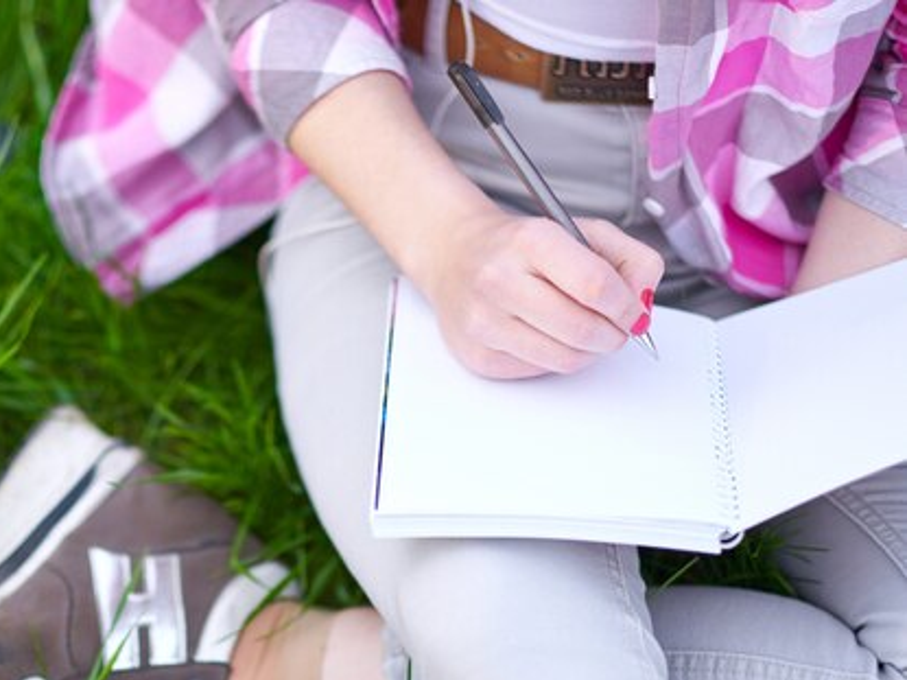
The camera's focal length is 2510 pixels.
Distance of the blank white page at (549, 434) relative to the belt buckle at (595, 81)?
Approx. 17.8 cm.

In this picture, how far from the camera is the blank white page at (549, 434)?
Approx. 106.4 cm.

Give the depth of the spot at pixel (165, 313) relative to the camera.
Approx. 139.4 cm.

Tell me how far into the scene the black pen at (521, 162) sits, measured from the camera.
Approx. 107.4 cm.

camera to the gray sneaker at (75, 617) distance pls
Approx. 121.2 cm.

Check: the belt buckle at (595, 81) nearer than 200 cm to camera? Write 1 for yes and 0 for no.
1

